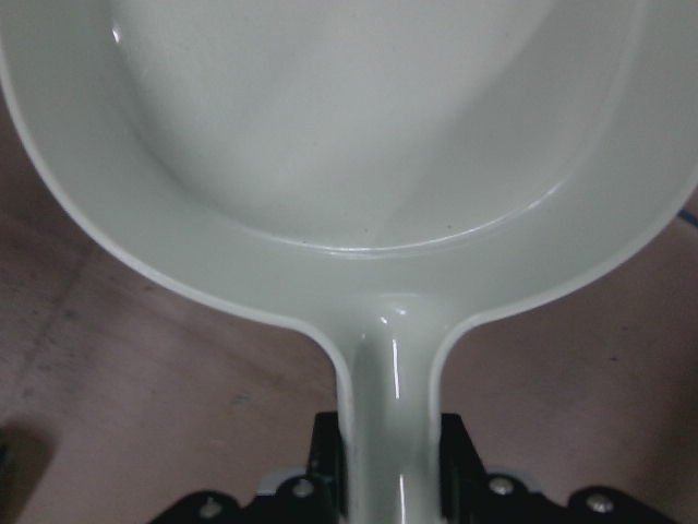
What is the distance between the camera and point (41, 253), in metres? That's 0.337 m.
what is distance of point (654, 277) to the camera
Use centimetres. 36.4 cm, roughly.
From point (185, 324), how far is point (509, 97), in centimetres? Somewhere around 25.2 cm.
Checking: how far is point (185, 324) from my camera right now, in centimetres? Looks like 34.6 cm.
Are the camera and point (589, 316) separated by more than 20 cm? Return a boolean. true
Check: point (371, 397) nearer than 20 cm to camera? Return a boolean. true
